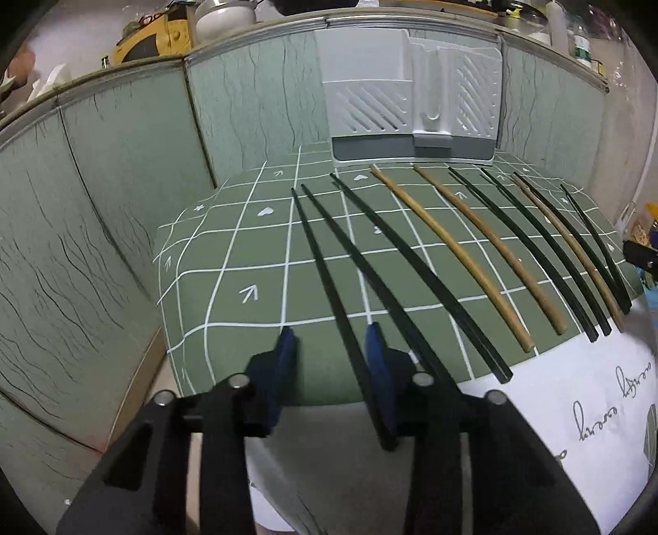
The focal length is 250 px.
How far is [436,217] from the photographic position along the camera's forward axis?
199 millimetres

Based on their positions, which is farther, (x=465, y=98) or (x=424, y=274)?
(x=465, y=98)

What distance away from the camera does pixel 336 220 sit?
0.206 m

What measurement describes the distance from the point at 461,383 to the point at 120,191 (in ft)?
2.252

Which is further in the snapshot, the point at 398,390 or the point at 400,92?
the point at 400,92

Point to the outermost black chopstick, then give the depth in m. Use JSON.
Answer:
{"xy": [325, 284], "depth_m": 0.157}

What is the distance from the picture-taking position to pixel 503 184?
0.798ft

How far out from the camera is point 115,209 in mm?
418

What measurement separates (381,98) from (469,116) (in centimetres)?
11.9

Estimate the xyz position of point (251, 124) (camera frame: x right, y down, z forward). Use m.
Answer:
(-0.229, -0.434, 0.629)

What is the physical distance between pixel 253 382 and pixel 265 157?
2.479 feet

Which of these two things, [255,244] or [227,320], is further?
[255,244]

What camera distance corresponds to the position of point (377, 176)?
262mm

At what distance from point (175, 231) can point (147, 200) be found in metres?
0.441

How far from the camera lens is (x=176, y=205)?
2.072 feet

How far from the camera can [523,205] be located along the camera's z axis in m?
0.204

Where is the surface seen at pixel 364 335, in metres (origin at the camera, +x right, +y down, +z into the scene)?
(0.019, 0.033, 0.129)

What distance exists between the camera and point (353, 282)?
0.156 metres
